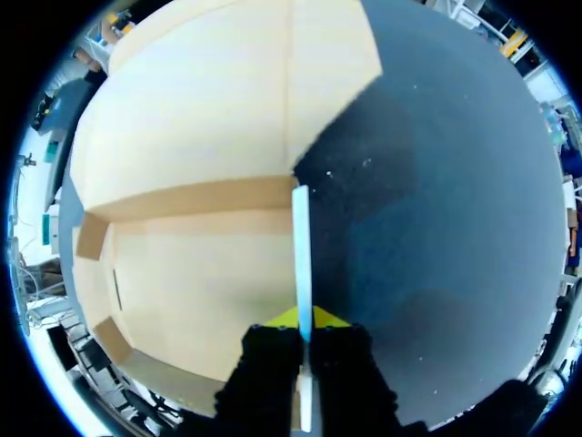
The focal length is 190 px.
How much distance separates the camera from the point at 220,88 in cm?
10.6

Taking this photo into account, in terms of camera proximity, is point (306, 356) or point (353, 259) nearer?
point (306, 356)

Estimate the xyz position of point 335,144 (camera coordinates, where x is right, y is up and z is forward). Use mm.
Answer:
(18, 53, 103)

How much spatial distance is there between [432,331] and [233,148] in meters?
0.183

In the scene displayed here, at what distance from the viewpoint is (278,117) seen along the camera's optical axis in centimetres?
10.2

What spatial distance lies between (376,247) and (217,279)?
9.6cm

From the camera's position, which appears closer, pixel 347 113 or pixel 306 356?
pixel 306 356

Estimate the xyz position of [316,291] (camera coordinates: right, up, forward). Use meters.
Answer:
(0.007, -0.033, 0.106)

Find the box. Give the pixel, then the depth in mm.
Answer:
[199,264], 108 mm

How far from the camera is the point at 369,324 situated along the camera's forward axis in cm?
10.3

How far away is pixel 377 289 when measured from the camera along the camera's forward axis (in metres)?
0.103

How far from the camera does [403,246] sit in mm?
101

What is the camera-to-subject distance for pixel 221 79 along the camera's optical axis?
106 millimetres

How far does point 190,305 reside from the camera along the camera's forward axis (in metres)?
0.109

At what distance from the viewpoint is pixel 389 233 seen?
0.101m

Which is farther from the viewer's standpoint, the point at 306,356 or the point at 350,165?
the point at 350,165

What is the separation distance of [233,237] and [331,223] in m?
0.057
